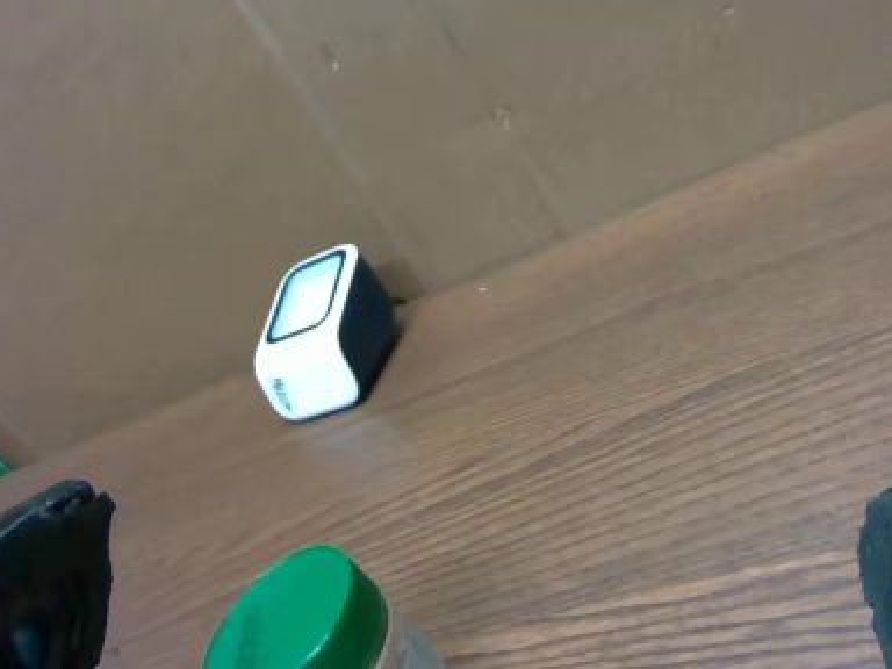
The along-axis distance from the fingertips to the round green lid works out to 11.8cm.
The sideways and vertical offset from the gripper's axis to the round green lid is 7.2cm left and 16.3cm down.
